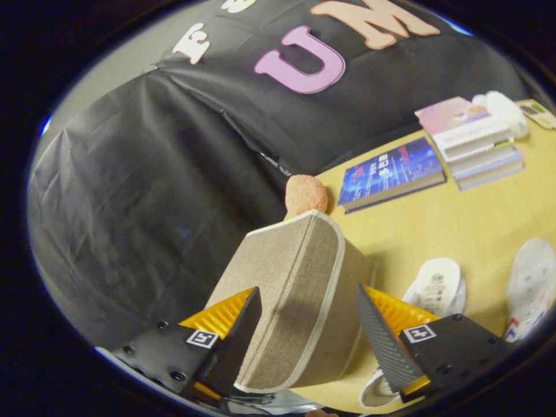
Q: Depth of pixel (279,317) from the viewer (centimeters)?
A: 16.3 cm
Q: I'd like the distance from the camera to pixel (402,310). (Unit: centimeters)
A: 8.1 cm
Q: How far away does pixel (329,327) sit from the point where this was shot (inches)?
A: 7.4 in
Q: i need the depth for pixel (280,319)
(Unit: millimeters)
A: 162 mm
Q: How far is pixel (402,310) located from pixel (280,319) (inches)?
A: 4.9 in
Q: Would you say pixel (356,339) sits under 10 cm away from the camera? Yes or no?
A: no
